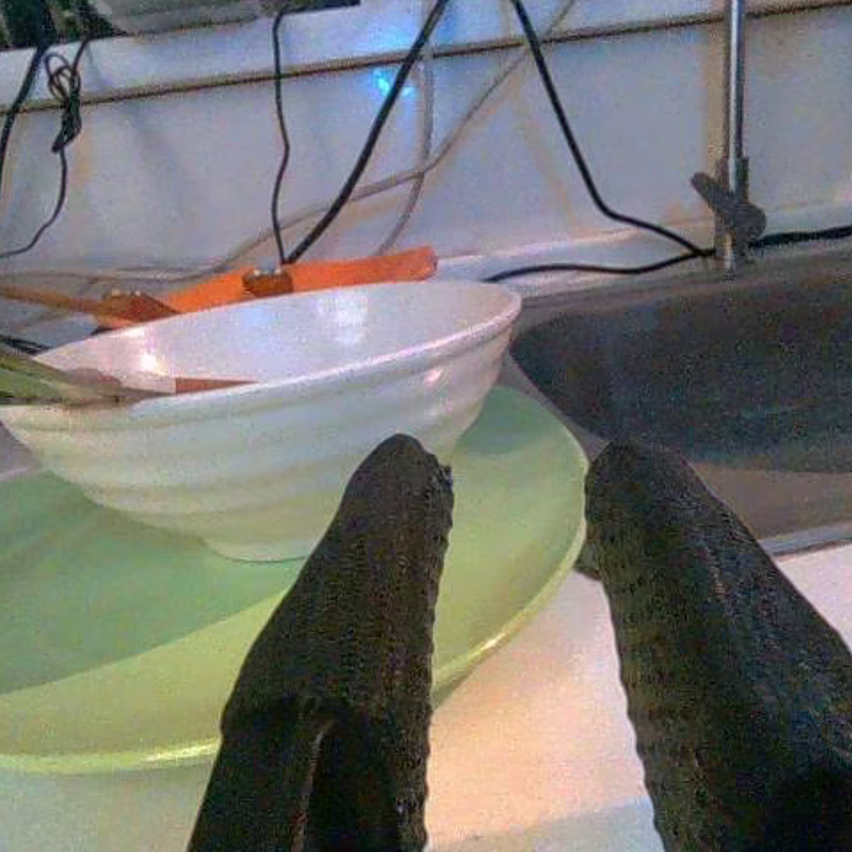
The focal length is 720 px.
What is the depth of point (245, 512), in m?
0.185
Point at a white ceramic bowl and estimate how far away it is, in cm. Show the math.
Pixel: (242, 469)
Edge pixels: (53, 470), (489, 388)
Span in pixels = sqrt((489 - 53)**2 + (470 - 388)**2) = 444 px
Actual span ~ 11.6 cm
Distance = focal length * actual span / span in pixels = 720 * 11.6 / 444 = 18.8 cm
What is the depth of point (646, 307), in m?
0.551
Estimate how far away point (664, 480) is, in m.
0.086
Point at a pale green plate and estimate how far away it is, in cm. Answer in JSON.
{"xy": [68, 638], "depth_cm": 18.0}
